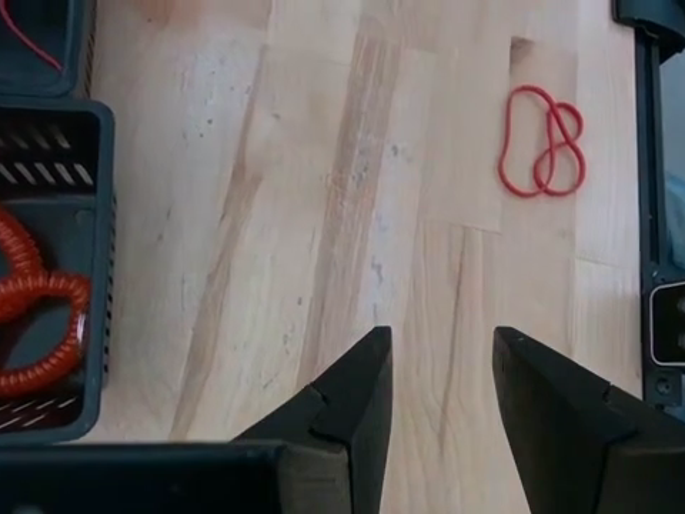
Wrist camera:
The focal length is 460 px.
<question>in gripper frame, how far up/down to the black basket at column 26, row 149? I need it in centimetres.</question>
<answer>Go 3.6 centimetres up.</answer>
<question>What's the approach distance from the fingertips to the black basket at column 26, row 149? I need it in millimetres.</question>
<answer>About 79 millimetres.</answer>
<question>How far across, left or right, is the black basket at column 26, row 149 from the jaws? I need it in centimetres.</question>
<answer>Approximately 15.1 centimetres left.</answer>
